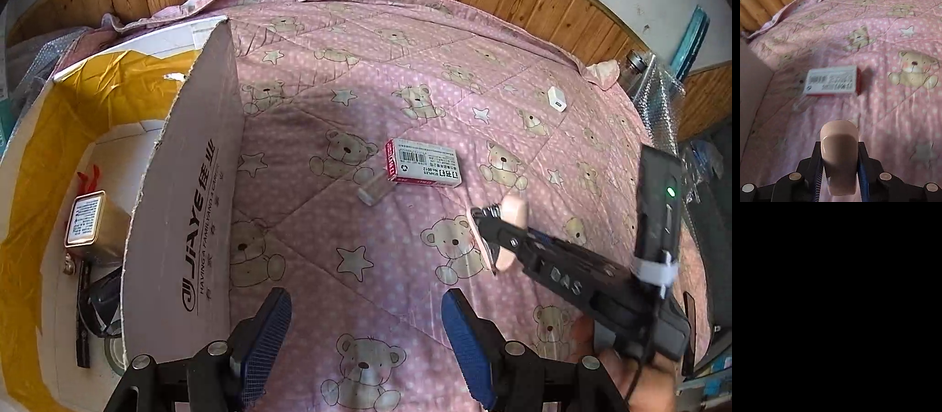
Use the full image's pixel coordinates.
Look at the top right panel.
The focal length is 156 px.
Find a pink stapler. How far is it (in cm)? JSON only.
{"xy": [839, 154], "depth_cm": 9.6}
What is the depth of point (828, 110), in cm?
19.8
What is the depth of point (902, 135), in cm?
14.0
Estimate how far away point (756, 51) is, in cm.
45.3
